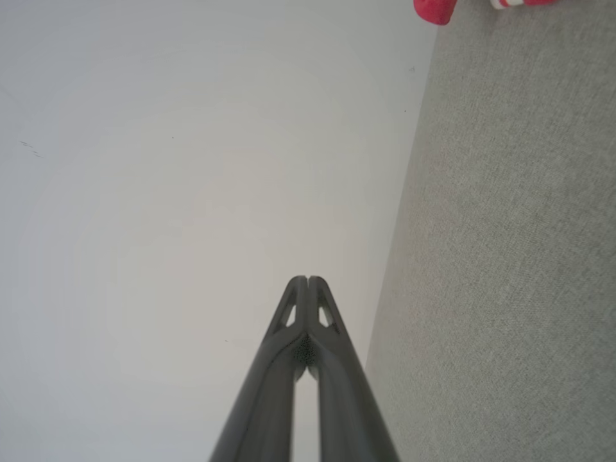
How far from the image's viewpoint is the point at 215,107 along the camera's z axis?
1.829ft

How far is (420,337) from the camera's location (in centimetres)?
29.0

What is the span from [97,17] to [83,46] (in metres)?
0.049

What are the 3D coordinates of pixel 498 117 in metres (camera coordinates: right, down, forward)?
(0.113, -0.067, 0.190)

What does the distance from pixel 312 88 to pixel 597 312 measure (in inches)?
20.82

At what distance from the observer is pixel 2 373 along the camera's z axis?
2.126ft

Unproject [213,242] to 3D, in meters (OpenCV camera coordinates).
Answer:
(-0.184, 0.023, 0.616)

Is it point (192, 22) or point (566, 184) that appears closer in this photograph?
point (566, 184)

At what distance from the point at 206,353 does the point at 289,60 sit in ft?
2.009

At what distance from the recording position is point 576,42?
140mm

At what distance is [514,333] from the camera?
167 mm

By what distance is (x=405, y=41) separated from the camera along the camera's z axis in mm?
541

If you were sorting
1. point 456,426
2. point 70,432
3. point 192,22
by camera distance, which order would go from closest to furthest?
point 456,426 → point 192,22 → point 70,432

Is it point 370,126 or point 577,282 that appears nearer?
point 577,282

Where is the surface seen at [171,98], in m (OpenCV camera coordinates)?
(-0.230, -0.223, 0.544)

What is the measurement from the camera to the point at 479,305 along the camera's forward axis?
19.8 centimetres

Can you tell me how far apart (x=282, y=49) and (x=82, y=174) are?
40.0 cm

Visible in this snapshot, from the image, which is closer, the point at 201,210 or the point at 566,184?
the point at 566,184

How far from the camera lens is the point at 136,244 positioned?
596 mm

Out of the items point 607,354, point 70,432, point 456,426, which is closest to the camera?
point 607,354

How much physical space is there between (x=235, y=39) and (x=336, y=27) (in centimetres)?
16.4

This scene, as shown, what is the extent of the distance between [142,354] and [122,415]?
20.7cm

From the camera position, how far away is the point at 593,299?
0.414 ft
